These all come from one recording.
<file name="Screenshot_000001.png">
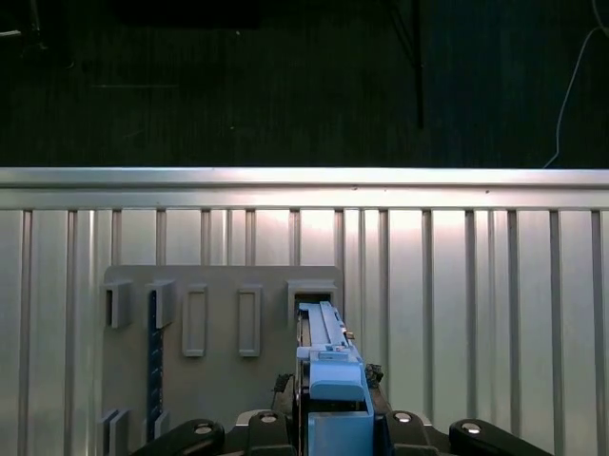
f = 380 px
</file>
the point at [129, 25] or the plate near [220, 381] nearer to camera The closer one is the plate near [220, 381].
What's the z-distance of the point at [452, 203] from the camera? Estimated at 34.1 cm.
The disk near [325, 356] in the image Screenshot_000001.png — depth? It's 14.5 cm away.
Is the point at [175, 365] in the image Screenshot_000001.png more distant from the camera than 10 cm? Yes.
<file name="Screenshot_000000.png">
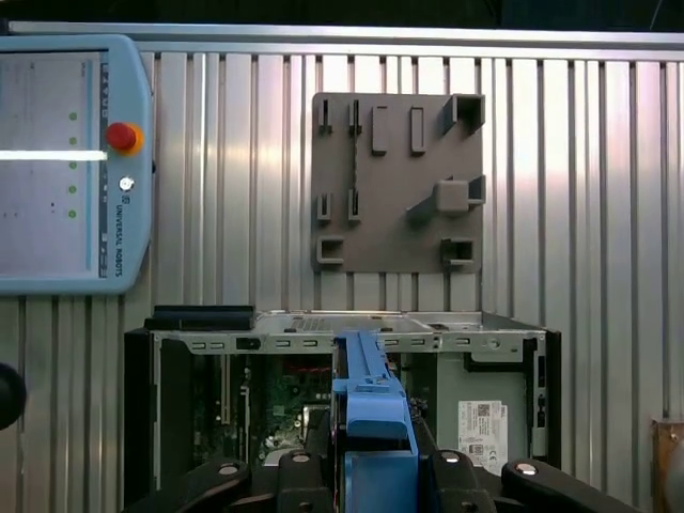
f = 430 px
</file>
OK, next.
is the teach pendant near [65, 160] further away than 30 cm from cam Yes.
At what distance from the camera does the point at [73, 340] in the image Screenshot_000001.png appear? 32.8 cm or so.
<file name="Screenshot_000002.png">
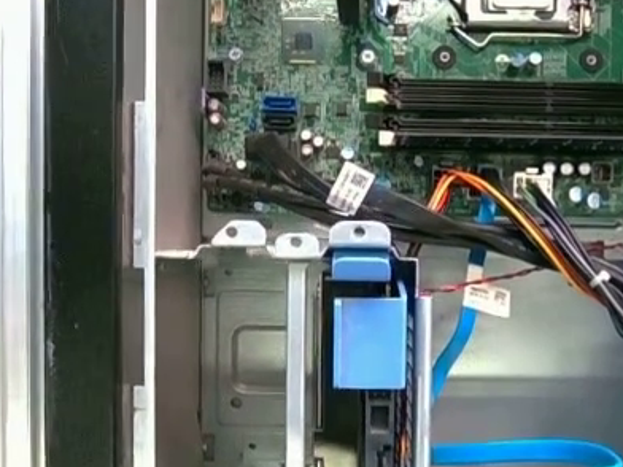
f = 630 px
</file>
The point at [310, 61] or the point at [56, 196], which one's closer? The point at [56, 196], I think.
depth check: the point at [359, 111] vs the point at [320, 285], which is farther That's the point at [359, 111].
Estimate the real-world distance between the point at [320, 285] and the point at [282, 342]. It's about 15.5 cm.
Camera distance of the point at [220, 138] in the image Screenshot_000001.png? Its depth is about 114.8 cm.
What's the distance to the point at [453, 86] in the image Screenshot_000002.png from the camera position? That's 31.2 cm.
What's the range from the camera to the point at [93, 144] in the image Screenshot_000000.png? About 47.4 cm.
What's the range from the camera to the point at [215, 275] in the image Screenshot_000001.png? Its depth is about 32.4 cm.
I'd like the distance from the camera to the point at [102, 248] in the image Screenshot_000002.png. Approximately 16.6 cm.
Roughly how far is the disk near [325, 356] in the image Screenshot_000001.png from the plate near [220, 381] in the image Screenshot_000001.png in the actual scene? Approximately 20.8 cm.
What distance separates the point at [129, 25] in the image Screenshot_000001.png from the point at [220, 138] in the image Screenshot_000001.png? Best guess: 45.0 cm.
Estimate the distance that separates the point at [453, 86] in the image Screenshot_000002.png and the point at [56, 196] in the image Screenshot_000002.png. Roughly 20.8 cm in a straight line.
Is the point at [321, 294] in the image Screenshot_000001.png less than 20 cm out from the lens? No.
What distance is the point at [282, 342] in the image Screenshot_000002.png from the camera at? Looks like 33.4 cm.
